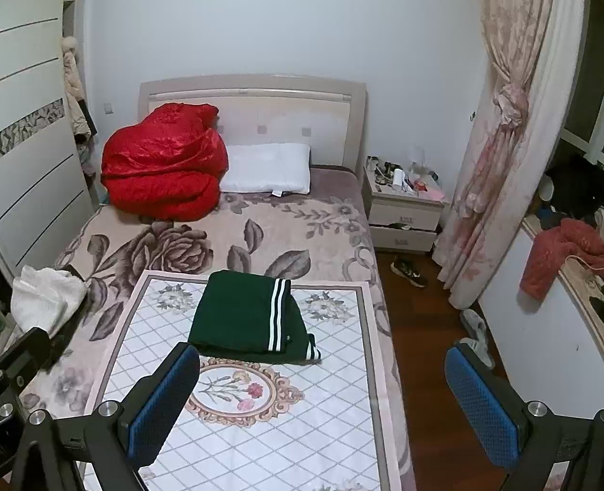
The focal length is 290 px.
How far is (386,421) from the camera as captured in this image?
0.719 m

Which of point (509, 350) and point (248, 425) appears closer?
point (248, 425)

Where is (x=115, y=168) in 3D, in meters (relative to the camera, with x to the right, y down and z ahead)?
(-1.103, -0.462, 1.451)

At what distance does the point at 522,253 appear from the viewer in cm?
117.8

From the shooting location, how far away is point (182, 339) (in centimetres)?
94.2

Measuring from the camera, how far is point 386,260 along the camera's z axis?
2.073 metres

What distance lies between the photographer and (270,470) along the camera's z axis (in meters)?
0.606

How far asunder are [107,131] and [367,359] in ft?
8.950

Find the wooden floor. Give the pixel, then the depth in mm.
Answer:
(433,366), 1383 mm

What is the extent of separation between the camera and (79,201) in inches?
74.23

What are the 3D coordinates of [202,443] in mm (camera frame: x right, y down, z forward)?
(-286, 539, 646)

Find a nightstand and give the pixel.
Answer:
[403,215]

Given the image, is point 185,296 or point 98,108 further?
point 98,108

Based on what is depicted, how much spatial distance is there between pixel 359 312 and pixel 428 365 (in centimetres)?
69.4

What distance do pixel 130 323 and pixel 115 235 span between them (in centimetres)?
65.3

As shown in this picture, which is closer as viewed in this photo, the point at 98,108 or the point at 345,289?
the point at 345,289

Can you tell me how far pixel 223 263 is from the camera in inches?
50.90

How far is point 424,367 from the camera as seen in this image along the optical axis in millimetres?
1386

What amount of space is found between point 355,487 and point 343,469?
6.4 cm
